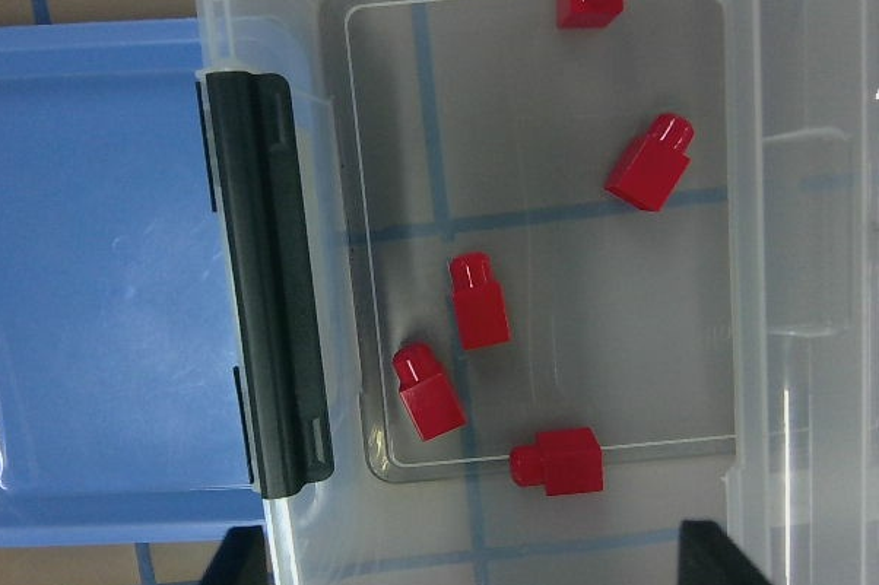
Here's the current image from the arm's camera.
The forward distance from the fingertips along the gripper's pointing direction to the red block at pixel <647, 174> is 10.1 in.
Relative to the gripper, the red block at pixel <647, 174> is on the right.
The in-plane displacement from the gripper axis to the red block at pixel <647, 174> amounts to 4.9 in to the right and 4.0 in up.
